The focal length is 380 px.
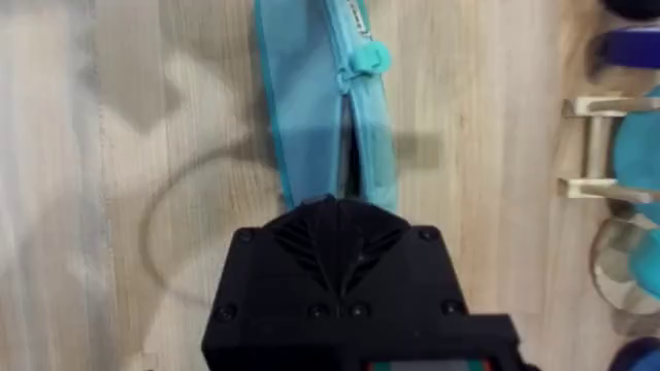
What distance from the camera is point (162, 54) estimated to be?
287 millimetres

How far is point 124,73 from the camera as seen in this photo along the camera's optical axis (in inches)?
11.24

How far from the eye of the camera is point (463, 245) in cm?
32.5

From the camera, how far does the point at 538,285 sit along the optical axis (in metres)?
0.336

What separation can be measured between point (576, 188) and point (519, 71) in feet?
0.355

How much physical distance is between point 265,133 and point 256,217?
6.9 cm

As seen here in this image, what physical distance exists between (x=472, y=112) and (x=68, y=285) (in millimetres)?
355

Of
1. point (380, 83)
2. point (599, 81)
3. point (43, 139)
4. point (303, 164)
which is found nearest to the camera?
point (380, 83)

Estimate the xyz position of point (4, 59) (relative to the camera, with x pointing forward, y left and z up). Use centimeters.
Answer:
(27.7, 24.2, 8.9)

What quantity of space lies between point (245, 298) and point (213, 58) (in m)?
0.217

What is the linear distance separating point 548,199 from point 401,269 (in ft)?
0.811

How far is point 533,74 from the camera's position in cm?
31.6

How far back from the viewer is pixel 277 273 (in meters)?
0.145

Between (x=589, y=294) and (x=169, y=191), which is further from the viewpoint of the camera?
(x=589, y=294)

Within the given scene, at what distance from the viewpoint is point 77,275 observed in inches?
11.75

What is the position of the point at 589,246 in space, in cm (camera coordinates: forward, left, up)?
(33.7, -22.8, -6.0)

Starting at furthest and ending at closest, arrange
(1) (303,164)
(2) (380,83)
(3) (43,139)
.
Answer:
(3) (43,139), (1) (303,164), (2) (380,83)

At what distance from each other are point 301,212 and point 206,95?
0.166 metres

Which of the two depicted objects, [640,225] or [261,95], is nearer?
[261,95]

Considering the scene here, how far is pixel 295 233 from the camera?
0.167 meters

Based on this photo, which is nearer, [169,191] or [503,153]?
[169,191]

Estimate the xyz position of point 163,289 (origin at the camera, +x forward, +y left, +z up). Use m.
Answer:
(0.306, 0.139, -0.089)

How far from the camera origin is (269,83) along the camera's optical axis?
27.3cm
